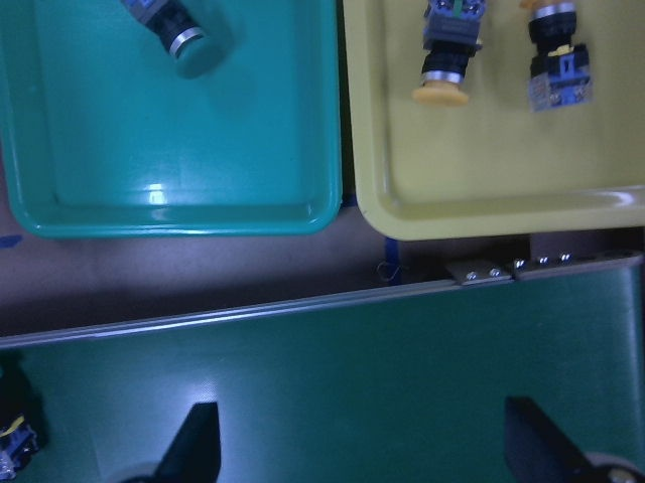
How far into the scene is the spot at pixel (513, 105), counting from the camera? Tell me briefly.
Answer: It's about 34.1 centimetres away.
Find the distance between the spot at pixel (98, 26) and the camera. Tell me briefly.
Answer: Roughly 34.9 centimetres.
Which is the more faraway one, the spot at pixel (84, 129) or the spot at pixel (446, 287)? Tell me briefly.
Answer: The spot at pixel (84, 129), I'd say.
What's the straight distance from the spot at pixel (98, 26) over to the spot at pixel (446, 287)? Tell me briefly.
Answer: Roughly 31.8 centimetres in a straight line.
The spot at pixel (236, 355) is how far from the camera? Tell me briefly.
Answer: About 31.6 centimetres from the camera.
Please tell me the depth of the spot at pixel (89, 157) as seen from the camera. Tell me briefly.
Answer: Looks like 36.6 centimetres.
